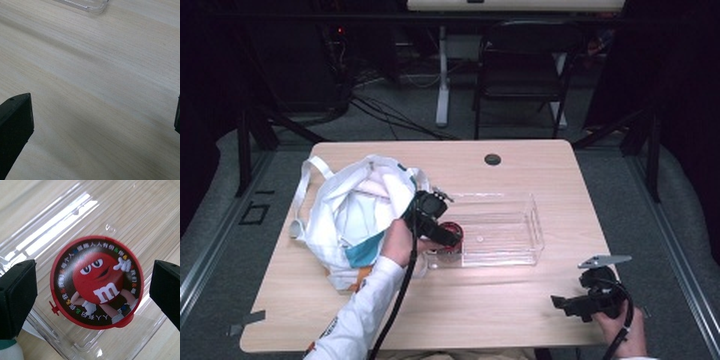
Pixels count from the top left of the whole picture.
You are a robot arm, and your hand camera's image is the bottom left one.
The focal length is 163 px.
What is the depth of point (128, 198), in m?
0.220
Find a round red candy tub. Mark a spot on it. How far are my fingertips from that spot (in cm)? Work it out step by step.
Where the fingertips would meet: pixel (96, 280), depth ≈ 11.4 cm
Round red candy tub: pixel (96, 283), depth ≈ 10.1 cm
Ahead = object depth - fingertip depth = 10.1 - 11.4 = -1.3 cm
Right of the fingertips ≈ -0.1 cm
Down from the fingertips ≈ 0.1 cm
Total distance = sqrt(ahead^2 + right^2 + down^2) = sqrt((-1.3)^2 + (-0.1)^2 + 0.1^2) = 1.3 cm
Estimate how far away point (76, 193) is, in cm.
21.3
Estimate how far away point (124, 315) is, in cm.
9.3
